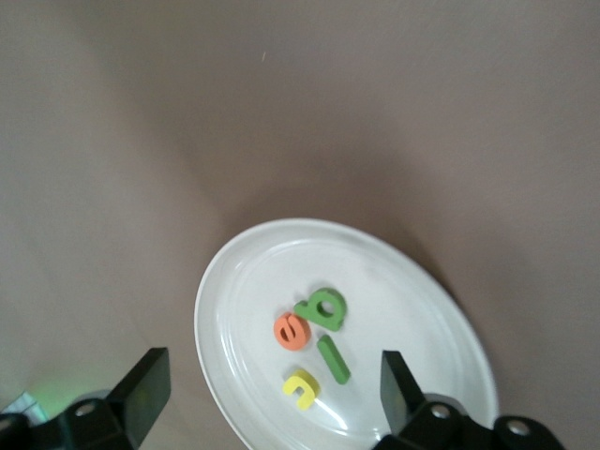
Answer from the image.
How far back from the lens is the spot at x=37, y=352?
About 46.2 cm from the camera.
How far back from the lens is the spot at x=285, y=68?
About 21.1 cm from the camera.
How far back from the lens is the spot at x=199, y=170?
About 26.2 cm from the camera.
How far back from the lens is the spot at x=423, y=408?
About 10.7 cm from the camera.
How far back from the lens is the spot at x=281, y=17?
About 20.5 cm from the camera.
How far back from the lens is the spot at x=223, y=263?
About 24.3 cm from the camera.
